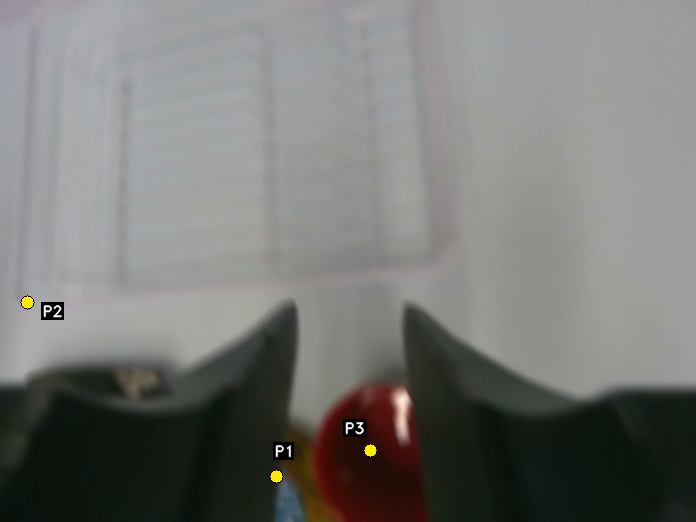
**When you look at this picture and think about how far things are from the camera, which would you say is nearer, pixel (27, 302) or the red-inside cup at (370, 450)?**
red-inside cup at (370, 450)

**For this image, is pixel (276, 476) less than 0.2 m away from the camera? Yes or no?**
yes

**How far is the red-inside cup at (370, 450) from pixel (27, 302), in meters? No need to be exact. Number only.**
0.46

